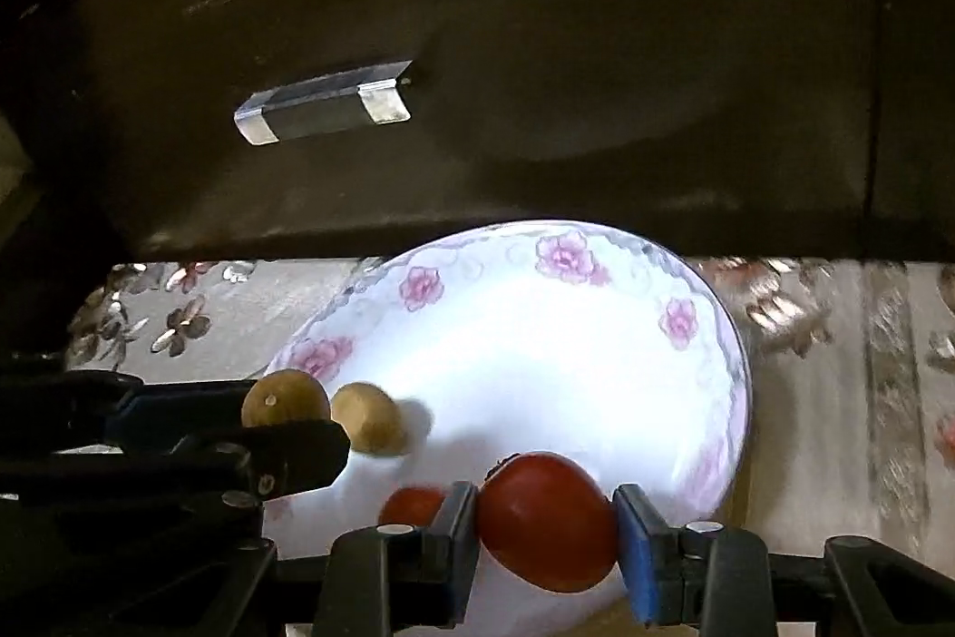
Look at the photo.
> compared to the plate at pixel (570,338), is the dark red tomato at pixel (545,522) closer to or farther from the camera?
Closer.
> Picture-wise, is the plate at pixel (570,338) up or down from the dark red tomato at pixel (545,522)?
Up.
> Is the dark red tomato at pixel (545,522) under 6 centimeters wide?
Yes.
